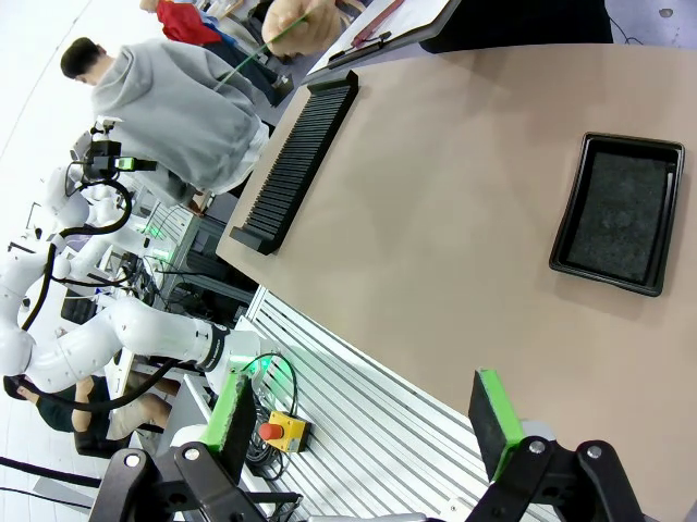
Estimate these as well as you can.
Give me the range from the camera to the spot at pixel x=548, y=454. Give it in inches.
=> 3.4 inches
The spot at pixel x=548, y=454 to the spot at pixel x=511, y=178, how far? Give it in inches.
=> 19.4 inches
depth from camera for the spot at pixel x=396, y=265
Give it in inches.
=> 24.0 inches
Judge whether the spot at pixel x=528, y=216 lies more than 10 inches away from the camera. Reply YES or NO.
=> YES
